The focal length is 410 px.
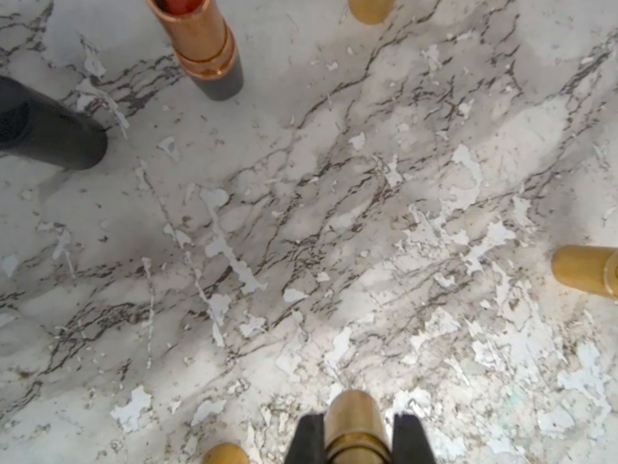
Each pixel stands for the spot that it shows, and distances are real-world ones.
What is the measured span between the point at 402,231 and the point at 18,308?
14.9 cm

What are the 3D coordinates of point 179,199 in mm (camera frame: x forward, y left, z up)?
(167, 49, 13)

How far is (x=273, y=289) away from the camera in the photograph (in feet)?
0.559

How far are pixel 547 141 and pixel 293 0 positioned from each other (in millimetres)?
124

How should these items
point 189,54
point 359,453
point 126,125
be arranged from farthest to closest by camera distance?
point 126,125 > point 189,54 > point 359,453

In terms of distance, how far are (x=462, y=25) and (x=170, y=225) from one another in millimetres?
145

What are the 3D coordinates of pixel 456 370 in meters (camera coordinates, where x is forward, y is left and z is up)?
(0.175, -0.064, -0.055)

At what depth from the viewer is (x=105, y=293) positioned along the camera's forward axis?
168mm

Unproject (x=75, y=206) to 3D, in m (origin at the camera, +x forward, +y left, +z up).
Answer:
(0.166, 0.087, 0.010)

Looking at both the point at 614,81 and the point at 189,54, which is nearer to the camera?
the point at 189,54

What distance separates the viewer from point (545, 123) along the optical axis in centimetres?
17.2

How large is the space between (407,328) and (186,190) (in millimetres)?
104

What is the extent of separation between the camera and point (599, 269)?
148 mm

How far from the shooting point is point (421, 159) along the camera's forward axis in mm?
170

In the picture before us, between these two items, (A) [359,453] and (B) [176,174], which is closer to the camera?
(A) [359,453]

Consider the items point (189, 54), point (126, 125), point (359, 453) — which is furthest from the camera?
point (126, 125)

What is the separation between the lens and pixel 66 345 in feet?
0.552

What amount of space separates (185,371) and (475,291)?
0.122m

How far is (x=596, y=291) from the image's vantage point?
15.3cm

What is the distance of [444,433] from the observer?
17.6cm

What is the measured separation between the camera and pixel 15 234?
0.543ft

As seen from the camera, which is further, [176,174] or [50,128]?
[176,174]

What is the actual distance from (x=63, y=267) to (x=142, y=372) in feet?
0.157
